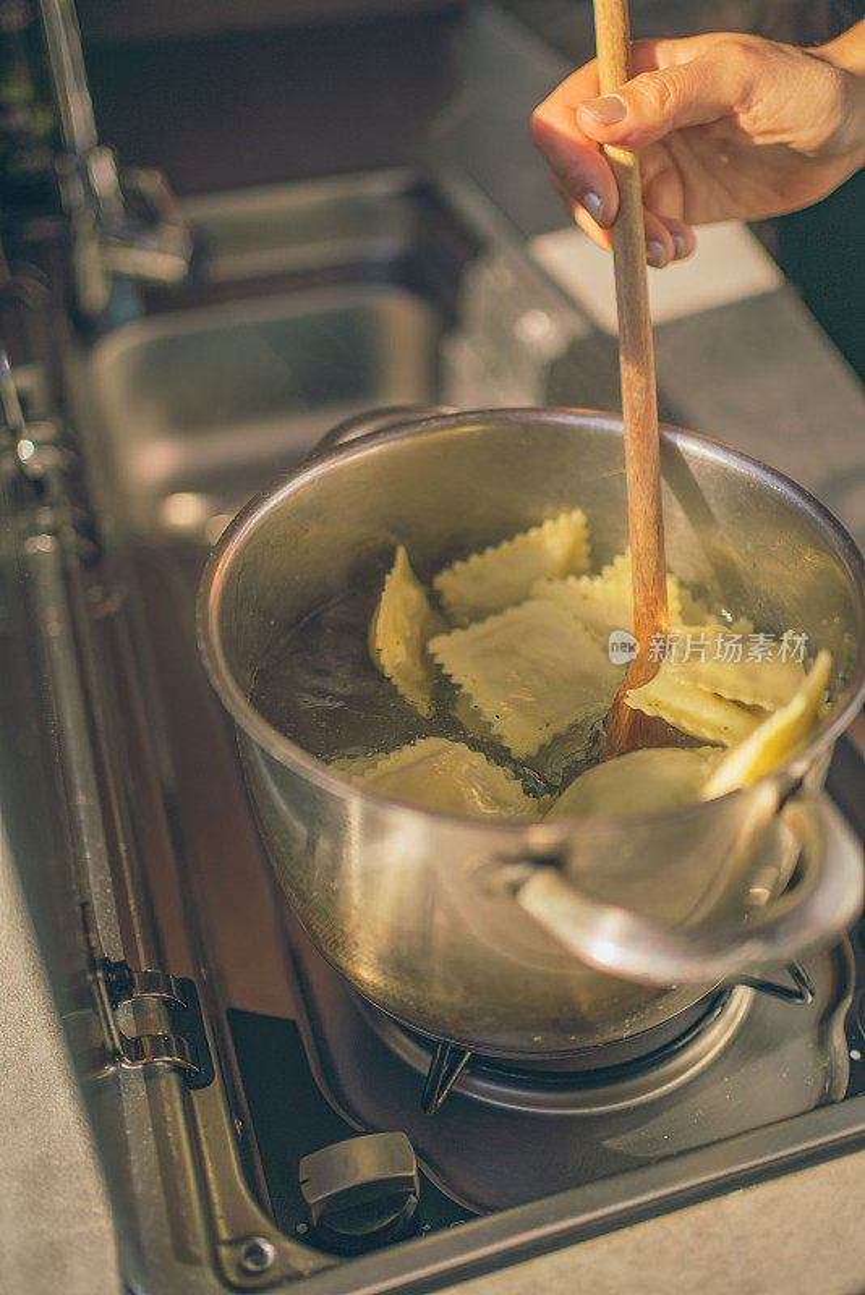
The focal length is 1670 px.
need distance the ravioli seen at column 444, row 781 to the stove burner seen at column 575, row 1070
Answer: ~9.4 centimeters
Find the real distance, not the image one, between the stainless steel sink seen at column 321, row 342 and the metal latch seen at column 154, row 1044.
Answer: Around 48.2 centimeters, point to point.
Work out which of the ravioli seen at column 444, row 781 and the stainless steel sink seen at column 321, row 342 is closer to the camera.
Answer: Closer: the ravioli
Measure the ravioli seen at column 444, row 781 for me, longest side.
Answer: My estimate is 6.0 centimeters.
